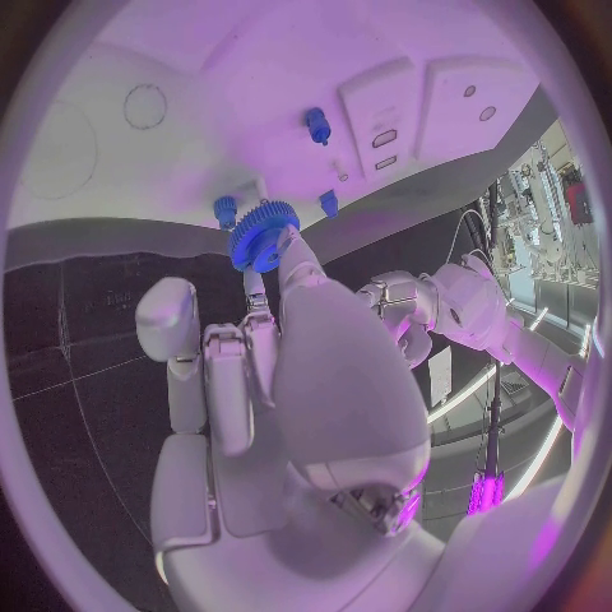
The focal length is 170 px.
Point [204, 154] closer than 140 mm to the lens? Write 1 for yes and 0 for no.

1

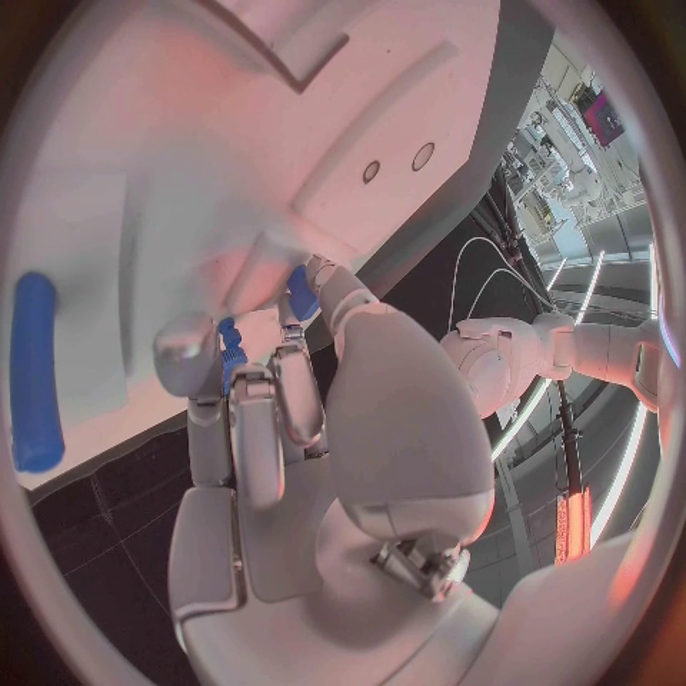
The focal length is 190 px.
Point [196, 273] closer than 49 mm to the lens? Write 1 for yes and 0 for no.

0

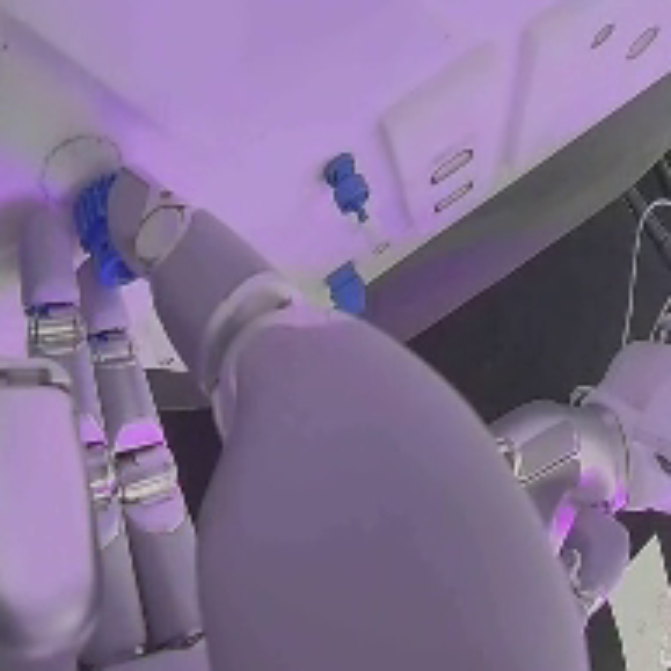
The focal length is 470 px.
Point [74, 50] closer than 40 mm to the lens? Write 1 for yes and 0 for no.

0

